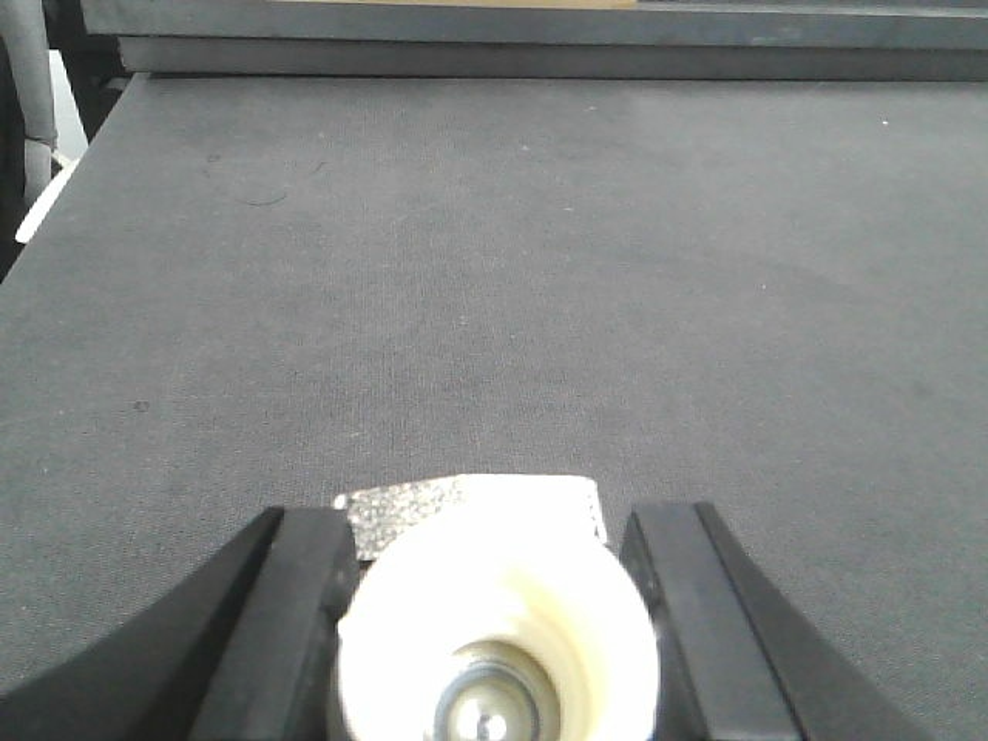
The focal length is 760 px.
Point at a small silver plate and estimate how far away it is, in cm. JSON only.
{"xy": [386, 511], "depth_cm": 14.8}
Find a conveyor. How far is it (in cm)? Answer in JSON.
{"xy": [494, 278], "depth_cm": 58.3}
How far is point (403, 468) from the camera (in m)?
0.44
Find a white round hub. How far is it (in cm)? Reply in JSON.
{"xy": [494, 635], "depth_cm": 10.7}
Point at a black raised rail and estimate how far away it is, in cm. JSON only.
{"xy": [527, 60], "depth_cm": 86.3}
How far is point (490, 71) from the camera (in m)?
0.86
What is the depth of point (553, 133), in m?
0.78
